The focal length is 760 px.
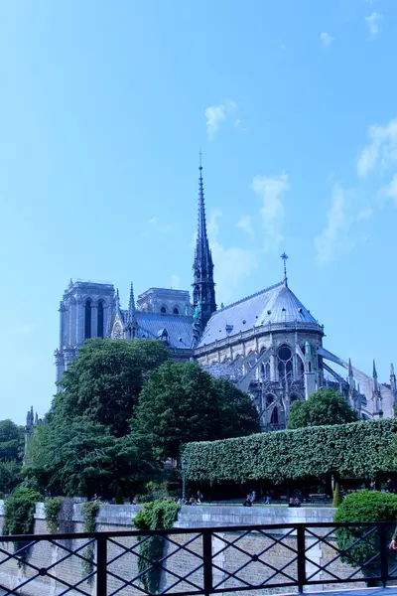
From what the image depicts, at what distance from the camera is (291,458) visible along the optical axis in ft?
132

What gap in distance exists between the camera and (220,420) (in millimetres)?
54156

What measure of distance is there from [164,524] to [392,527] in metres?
10.5

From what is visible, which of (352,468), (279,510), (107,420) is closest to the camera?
(279,510)

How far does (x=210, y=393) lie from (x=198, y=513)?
28749 mm

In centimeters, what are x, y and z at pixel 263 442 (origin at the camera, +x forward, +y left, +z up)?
(4231, -361, -803)

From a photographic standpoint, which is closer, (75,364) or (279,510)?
(279,510)

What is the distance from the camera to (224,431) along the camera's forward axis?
5394cm

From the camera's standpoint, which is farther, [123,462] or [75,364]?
[75,364]

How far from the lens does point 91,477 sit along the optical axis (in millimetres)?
40344

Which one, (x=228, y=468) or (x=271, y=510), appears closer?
(x=271, y=510)

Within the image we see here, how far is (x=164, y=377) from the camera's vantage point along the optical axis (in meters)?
53.5

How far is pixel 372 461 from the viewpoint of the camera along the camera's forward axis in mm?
34938

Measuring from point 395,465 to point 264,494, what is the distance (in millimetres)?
16656

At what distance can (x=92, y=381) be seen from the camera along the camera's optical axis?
59250 mm

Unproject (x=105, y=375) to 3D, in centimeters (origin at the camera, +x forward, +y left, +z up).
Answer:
(5941, 724, -608)

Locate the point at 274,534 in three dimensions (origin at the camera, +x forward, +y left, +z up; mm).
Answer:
(21219, -2116, -6597)

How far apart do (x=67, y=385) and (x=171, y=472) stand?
16.3m

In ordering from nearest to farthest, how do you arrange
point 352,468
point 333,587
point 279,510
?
point 333,587, point 279,510, point 352,468

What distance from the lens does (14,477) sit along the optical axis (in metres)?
76.8

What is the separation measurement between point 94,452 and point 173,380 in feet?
40.4

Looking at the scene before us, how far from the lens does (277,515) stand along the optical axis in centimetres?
2269

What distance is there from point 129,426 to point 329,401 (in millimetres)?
15697
